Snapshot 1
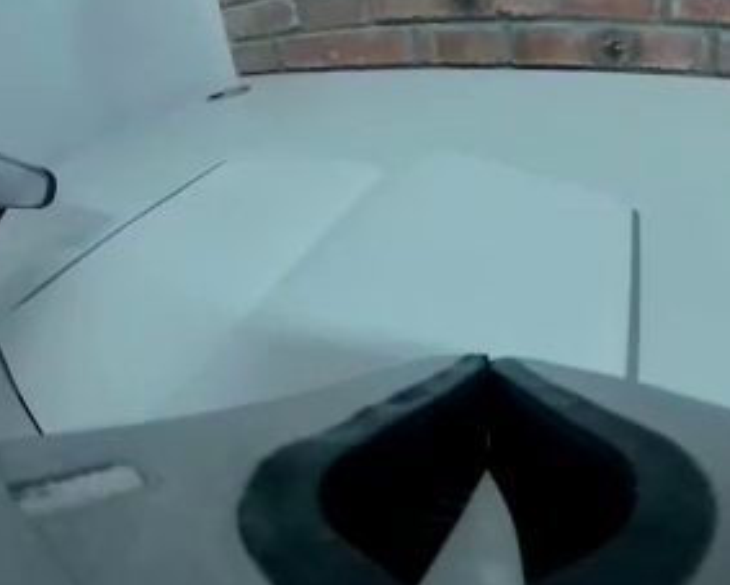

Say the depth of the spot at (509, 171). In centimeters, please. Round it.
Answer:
22
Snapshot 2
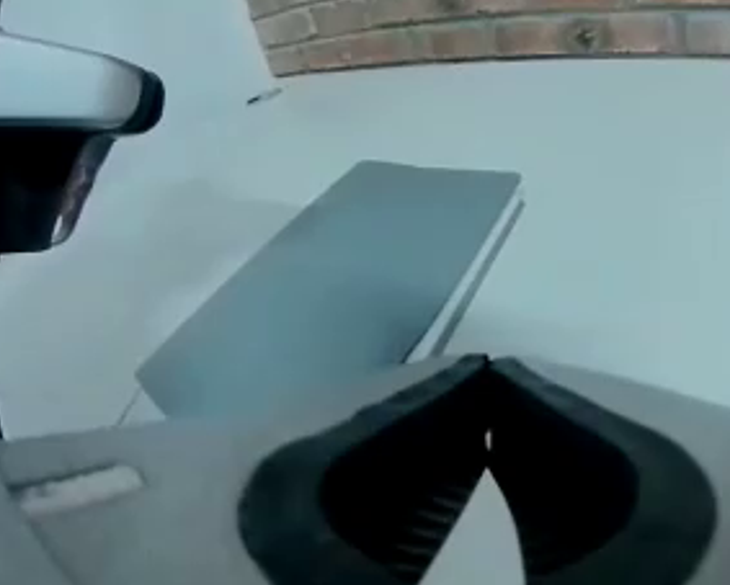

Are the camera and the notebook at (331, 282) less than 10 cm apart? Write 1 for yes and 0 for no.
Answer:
0
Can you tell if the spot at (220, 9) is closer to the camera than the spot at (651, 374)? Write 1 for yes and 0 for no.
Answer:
0
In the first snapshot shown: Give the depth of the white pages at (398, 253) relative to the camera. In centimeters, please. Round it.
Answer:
19
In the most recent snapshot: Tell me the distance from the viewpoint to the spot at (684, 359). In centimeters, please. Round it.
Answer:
14
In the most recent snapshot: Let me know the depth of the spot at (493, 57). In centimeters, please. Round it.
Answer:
44
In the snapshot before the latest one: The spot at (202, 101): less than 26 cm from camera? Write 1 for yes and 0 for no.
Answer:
0
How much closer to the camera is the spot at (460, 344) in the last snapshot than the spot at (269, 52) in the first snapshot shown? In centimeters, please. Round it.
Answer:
37
